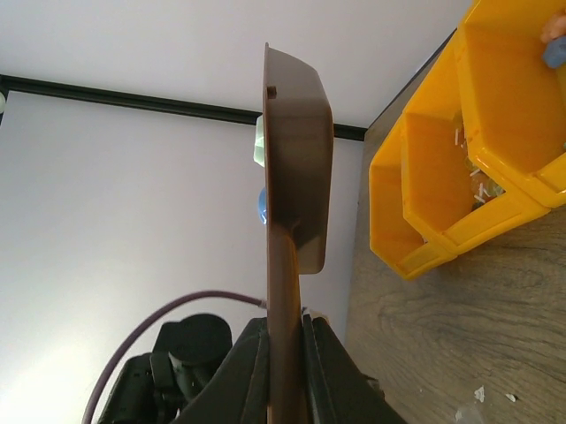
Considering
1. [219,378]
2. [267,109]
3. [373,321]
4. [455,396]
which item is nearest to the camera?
[219,378]

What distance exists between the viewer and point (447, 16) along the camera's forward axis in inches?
19.30

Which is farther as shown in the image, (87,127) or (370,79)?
(87,127)

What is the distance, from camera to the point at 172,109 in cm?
89.8

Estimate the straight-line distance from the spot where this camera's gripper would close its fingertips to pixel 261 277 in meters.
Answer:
0.80

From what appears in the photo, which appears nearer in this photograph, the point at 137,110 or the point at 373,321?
the point at 373,321

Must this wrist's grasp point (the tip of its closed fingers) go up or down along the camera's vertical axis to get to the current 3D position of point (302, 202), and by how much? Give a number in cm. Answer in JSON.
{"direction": "up", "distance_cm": 3.8}

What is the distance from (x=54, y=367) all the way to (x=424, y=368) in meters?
0.83

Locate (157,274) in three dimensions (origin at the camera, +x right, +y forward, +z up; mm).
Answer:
(-309, 862, -156)

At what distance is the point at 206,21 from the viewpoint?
57.2cm

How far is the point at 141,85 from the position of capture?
33.00 inches

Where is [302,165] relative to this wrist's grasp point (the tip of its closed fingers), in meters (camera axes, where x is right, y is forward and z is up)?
(0.005, 0.019, 0.050)

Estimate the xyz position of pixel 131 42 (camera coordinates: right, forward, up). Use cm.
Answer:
(-29.1, 66.3, 32.8)

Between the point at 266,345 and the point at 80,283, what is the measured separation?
91.9 centimetres

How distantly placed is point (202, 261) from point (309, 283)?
0.28 m

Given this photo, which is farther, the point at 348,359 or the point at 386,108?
the point at 386,108

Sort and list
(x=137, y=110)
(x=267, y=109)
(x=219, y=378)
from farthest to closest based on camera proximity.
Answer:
(x=137, y=110)
(x=267, y=109)
(x=219, y=378)

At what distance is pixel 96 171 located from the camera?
88.0 cm

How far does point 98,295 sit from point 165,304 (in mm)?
164

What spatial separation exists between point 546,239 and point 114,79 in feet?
2.95

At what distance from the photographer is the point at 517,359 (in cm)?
29.5

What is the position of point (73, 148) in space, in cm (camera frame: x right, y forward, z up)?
(-53.4, 88.1, 16.3)

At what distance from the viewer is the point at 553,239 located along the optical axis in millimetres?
276

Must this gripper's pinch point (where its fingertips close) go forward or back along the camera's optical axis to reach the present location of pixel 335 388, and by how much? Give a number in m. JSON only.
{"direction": "back", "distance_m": 0.037}

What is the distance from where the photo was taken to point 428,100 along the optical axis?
391 mm

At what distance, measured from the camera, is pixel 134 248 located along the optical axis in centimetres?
86.4

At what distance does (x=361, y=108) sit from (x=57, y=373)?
95.5 centimetres
